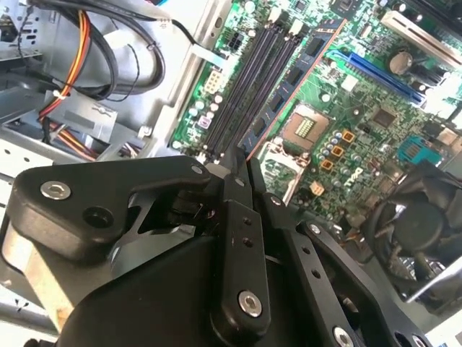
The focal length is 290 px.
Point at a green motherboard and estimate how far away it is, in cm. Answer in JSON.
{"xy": [371, 112], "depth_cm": 29.0}
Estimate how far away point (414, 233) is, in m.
0.239
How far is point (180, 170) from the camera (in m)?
0.104
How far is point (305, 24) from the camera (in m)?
0.238
